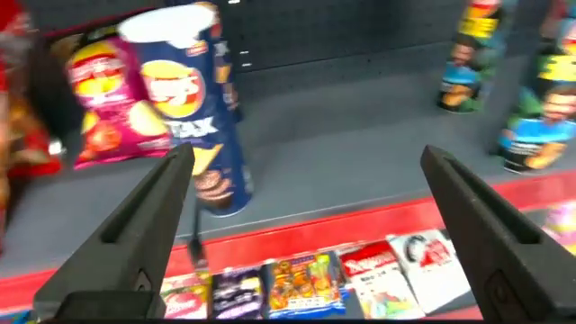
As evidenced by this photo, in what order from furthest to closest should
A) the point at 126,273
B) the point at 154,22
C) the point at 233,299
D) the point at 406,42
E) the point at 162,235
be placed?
1. the point at 233,299
2. the point at 406,42
3. the point at 154,22
4. the point at 162,235
5. the point at 126,273

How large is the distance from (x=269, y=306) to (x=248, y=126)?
1.302 feet

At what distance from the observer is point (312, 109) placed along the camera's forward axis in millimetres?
502

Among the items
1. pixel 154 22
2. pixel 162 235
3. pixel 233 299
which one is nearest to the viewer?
pixel 162 235

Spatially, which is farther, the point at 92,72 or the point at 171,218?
the point at 92,72

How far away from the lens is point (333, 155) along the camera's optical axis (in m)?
0.410

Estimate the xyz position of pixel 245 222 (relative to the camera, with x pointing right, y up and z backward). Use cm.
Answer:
(-5.0, -6.3, -33.3)

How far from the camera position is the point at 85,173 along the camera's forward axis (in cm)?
43.0

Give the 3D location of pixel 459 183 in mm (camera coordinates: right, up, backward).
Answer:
(59, -5, -102)

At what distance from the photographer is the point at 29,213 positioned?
38.1cm

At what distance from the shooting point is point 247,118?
0.497m

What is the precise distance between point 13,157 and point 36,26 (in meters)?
0.199

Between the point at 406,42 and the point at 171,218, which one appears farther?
the point at 406,42

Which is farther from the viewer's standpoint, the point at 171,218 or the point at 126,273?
the point at 171,218

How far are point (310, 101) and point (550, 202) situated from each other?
0.363 m

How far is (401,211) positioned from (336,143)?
5.44 inches

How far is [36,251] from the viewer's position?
33.1cm

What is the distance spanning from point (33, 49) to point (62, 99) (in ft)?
0.272

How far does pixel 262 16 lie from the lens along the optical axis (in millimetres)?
473

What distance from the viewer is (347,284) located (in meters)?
0.669

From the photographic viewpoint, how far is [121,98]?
38.9 cm

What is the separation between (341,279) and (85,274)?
66.9 cm

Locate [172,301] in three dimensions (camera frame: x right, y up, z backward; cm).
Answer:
(-25.6, -29.3, -63.8)
